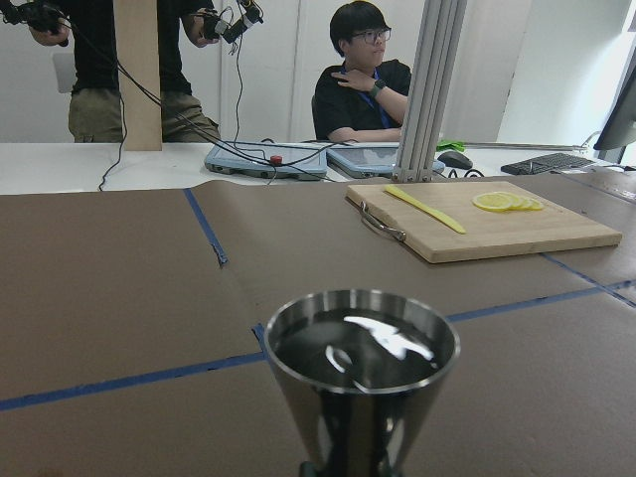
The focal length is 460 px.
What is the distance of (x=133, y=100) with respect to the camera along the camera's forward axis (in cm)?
115.8

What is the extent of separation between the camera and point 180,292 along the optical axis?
435 mm

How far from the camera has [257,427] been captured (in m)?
0.300

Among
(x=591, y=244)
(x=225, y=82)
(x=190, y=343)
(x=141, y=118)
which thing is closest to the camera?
(x=190, y=343)

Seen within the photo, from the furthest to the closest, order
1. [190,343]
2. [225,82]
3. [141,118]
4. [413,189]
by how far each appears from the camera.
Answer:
[225,82], [141,118], [413,189], [190,343]

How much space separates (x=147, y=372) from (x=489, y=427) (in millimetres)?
245

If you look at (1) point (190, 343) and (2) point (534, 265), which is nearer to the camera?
(1) point (190, 343)

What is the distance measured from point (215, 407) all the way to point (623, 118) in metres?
1.240

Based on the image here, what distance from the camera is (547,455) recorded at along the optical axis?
302 millimetres

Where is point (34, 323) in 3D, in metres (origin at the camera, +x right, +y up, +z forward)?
(-0.230, -0.067, 0.373)

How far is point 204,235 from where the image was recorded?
1.820 ft

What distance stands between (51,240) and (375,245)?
36.9 cm

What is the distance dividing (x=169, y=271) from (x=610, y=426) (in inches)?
15.78

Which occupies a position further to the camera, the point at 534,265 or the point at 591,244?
the point at 591,244

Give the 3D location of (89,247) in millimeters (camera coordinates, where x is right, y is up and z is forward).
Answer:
(-247, -7, 499)

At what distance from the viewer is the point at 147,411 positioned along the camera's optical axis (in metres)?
0.302

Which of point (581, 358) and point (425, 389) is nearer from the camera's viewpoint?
point (425, 389)

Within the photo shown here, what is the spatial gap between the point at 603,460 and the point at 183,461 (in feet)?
0.884

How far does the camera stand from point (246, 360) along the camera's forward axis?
14.11 inches

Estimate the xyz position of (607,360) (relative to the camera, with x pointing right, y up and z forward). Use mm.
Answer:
(255, -105, 406)

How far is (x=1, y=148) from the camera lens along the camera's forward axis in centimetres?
111.1

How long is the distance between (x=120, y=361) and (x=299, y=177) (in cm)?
80.7

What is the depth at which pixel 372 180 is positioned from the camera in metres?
0.806
